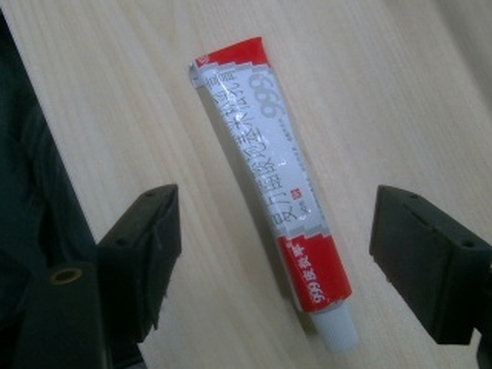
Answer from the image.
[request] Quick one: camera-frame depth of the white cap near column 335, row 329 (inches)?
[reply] roughly 4.8 inches
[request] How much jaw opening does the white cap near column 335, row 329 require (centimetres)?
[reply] roughly 1.3 centimetres
